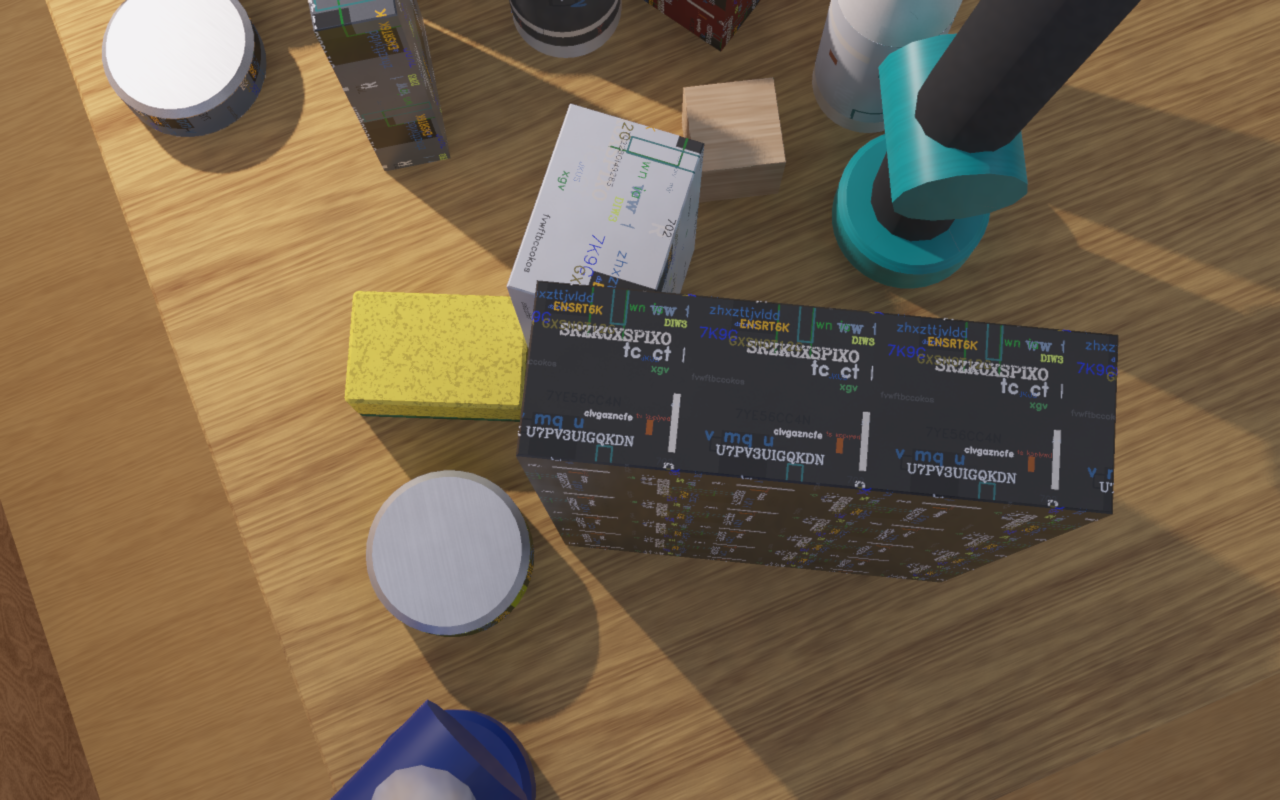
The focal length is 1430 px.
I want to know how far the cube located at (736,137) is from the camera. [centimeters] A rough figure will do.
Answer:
76
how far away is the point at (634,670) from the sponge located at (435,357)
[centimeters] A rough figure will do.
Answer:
20
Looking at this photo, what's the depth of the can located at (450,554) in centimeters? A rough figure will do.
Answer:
73
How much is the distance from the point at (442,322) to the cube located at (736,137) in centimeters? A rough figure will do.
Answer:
19
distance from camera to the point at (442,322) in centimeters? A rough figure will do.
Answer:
76
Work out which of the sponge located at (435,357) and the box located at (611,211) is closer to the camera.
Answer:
box
